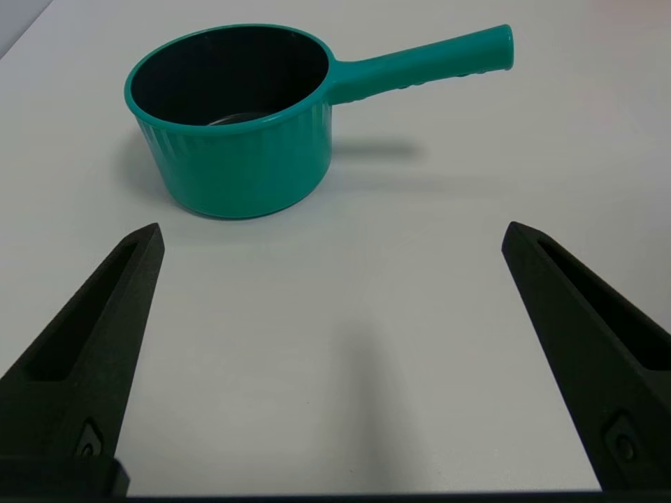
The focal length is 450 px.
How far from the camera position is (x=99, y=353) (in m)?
0.08

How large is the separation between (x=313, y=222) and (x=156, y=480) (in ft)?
0.48

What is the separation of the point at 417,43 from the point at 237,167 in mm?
251

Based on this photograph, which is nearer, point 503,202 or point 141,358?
point 141,358

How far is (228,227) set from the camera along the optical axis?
24.9 cm

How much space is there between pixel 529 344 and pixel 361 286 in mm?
77

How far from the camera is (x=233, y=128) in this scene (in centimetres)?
20.3

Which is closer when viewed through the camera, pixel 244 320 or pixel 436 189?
pixel 244 320

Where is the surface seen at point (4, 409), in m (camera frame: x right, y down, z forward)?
(-0.049, 0.024, 0.063)

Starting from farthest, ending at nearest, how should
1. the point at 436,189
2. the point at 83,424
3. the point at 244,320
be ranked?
the point at 436,189 → the point at 244,320 → the point at 83,424

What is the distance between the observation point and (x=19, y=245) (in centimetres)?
24.5

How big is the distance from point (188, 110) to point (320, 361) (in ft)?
0.64

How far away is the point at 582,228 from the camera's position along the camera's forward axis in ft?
0.79

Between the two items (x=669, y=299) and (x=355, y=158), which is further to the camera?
(x=355, y=158)

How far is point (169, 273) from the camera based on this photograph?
0.23 meters

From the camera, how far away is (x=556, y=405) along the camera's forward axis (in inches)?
6.97

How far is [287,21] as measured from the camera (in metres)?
0.44

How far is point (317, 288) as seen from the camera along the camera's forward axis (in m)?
0.22

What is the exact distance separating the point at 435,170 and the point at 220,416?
185 mm

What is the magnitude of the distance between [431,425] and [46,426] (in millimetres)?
142

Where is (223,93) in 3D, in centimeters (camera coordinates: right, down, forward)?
(-7.6, -10.7, 30.1)

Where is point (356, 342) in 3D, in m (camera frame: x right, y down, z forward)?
(0.009, 0.040, 0.198)

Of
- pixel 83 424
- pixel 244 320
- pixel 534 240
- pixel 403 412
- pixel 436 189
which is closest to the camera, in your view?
pixel 83 424
